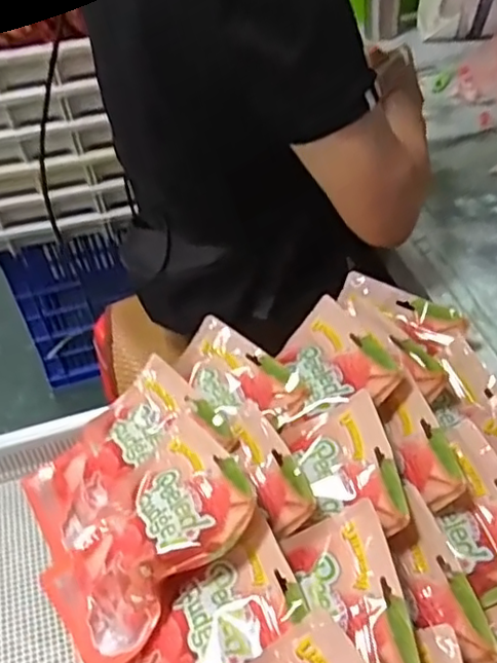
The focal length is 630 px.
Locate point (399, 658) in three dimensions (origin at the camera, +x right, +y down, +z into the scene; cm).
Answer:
(10.7, 23.1, 40.5)

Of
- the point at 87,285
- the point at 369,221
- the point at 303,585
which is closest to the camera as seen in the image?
the point at 303,585

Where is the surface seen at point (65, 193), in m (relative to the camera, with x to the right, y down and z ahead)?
(-0.363, -0.260, 1.342)

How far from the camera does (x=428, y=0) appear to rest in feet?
4.628

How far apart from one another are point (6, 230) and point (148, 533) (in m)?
0.999

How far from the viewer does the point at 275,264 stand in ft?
2.731

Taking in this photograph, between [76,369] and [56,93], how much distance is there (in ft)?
2.237

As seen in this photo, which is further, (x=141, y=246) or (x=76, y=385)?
(x=76, y=385)

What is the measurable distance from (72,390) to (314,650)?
1.316m

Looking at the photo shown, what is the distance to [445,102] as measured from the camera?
3.962 ft

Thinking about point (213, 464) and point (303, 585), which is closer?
point (303, 585)

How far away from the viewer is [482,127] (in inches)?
43.12

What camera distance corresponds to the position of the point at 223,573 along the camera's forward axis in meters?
0.502

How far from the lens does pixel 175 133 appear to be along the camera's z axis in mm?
761

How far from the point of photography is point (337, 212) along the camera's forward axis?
0.732 meters

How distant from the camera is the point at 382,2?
1.428 m

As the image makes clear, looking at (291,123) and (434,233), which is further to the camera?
(434,233)

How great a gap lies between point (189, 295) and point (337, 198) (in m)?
0.245

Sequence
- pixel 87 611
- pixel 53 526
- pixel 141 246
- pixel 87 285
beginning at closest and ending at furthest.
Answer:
pixel 87 611, pixel 53 526, pixel 141 246, pixel 87 285

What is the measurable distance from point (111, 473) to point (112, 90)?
1.571 feet

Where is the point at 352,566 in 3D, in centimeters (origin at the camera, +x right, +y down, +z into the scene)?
(8.3, 18.7, 46.9)

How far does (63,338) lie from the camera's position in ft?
5.190

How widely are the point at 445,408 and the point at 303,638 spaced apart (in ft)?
0.971
